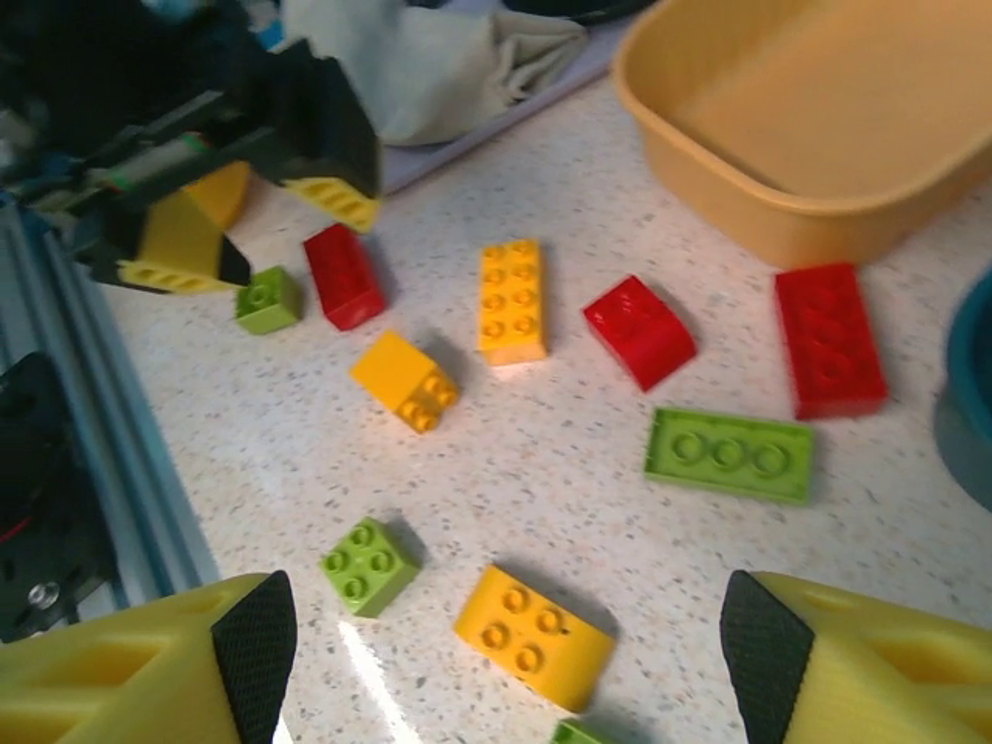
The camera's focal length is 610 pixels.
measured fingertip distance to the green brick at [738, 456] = 183 mm.
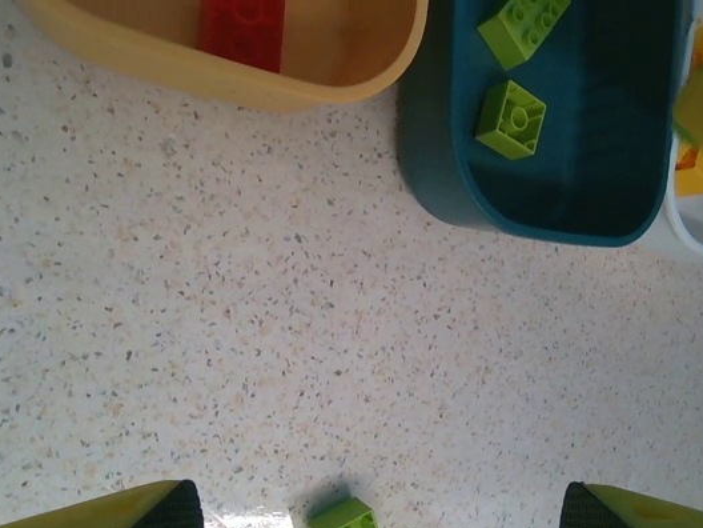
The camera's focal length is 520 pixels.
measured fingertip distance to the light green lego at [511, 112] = 267 mm.
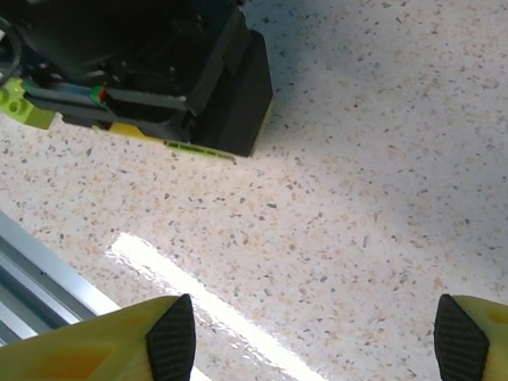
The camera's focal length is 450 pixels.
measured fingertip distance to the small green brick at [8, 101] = 268 mm.
